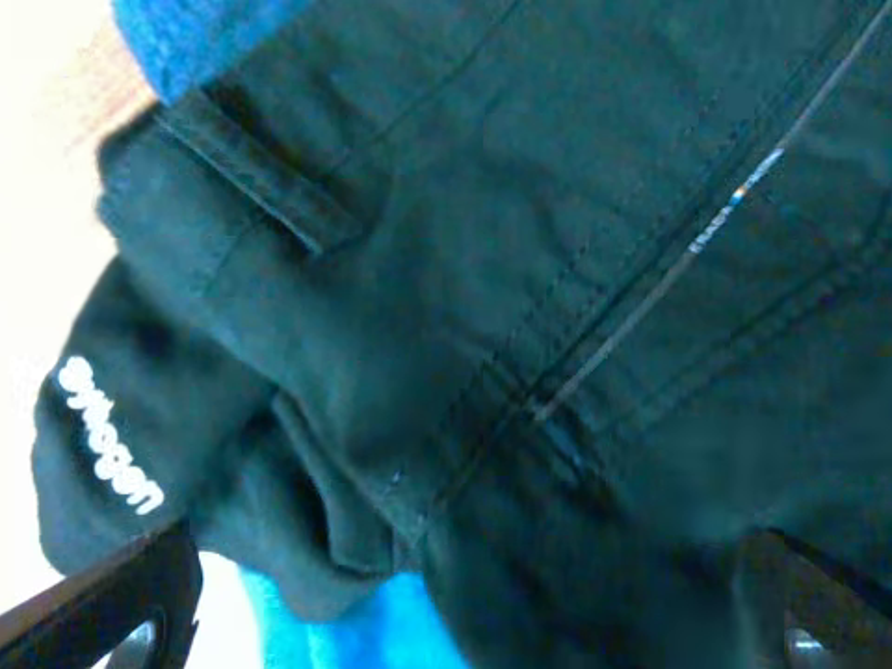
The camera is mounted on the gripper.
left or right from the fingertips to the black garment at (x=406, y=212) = left
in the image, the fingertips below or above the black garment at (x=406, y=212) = below
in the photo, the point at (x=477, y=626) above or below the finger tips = below
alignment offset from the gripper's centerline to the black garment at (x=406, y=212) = 1.9 centimeters to the left / 3.6 centimeters up
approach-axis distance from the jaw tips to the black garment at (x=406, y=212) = 7.5 centimeters
